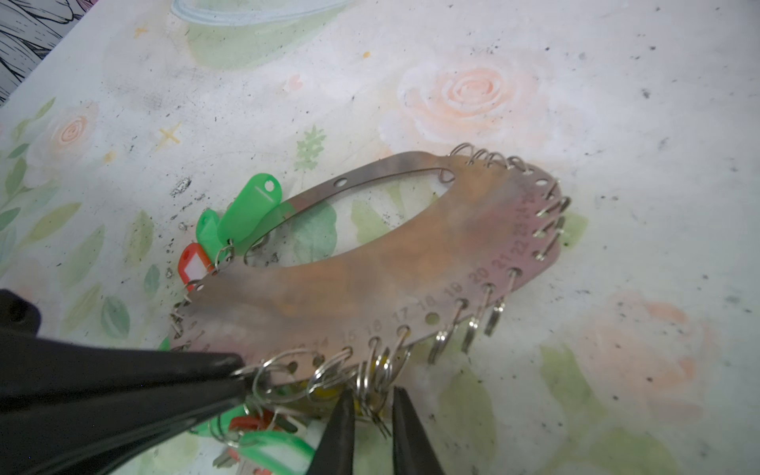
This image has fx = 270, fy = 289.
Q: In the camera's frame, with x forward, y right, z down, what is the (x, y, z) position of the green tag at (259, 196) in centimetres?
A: [16.2, -6.8, -3.0]
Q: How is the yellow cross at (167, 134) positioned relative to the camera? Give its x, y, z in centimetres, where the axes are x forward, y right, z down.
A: [23.1, -17.7, -9.5]
